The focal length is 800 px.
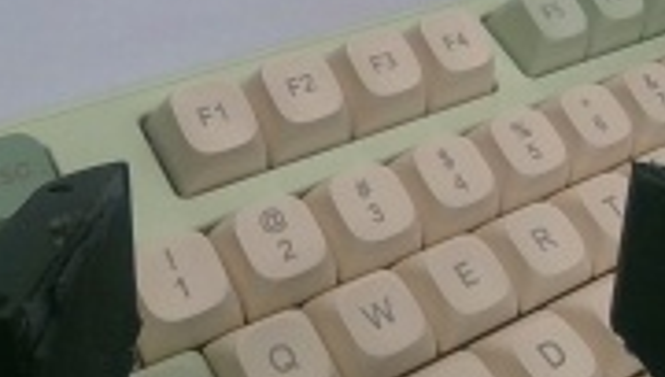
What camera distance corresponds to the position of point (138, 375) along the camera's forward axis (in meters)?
0.12

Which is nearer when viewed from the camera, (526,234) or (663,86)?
(526,234)

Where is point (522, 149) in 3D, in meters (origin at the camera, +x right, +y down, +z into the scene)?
(0.037, -0.008, 0.160)

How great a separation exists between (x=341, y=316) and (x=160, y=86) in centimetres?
6.0

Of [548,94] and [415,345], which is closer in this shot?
[415,345]

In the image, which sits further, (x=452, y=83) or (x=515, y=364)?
(x=452, y=83)

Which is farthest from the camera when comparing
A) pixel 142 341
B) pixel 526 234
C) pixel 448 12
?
pixel 448 12

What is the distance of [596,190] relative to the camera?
0.528ft

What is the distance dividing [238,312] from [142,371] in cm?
1.9

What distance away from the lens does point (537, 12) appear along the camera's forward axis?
18.2 cm

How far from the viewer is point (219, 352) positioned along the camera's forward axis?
0.411 ft

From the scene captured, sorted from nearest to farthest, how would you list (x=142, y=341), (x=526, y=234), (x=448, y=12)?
1. (x=142, y=341)
2. (x=526, y=234)
3. (x=448, y=12)

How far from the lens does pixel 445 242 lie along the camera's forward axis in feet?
0.48

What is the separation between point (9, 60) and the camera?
0.643 ft

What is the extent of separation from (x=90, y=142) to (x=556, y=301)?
91 millimetres

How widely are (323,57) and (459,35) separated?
0.03 m

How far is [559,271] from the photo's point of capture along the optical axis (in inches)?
5.86

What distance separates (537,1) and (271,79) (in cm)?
6.9

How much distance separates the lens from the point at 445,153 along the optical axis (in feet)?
0.51

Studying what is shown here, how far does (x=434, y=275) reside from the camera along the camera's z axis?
0.14m

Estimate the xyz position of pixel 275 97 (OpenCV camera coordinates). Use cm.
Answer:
(-1.1, -1.7, 15.0)

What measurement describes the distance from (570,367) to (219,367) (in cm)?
5.9

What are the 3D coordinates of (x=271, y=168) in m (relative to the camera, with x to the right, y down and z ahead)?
(-0.012, -0.004, 0.154)
